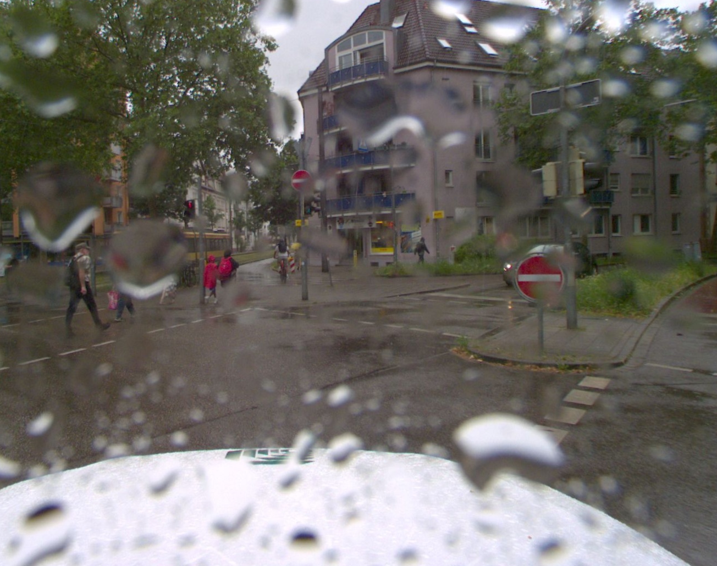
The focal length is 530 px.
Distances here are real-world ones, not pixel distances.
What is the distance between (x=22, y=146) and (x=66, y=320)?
38.8 feet

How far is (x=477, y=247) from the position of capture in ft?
25.7

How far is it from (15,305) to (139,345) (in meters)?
17.1

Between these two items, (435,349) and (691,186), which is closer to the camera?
(435,349)

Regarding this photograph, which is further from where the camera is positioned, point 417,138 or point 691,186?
point 691,186

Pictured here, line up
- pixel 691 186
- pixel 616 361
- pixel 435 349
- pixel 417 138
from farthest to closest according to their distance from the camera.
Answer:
pixel 691 186
pixel 417 138
pixel 435 349
pixel 616 361

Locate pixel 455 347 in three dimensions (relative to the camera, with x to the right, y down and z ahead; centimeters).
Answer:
(127, 88, 795)

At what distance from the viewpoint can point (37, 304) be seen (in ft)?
52.7

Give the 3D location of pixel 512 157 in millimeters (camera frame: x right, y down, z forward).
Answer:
(9317, -7912, 35468)

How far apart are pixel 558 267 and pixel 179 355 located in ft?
17.2

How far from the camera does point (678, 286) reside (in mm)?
16104

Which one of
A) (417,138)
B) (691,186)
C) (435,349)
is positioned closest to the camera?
(435,349)

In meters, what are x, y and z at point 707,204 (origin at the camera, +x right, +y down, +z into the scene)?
(24.94, -5.89, 44.32)

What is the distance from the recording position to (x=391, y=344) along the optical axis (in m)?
8.12

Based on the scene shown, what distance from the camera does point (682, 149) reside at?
3730cm

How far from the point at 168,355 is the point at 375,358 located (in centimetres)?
295

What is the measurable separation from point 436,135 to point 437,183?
2805 millimetres

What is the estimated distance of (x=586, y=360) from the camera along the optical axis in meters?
7.41

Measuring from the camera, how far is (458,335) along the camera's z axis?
8.00 m

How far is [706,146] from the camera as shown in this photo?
144 ft

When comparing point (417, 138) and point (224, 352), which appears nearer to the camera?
point (224, 352)

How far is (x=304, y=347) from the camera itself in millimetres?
7964

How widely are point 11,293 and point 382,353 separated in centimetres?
2037
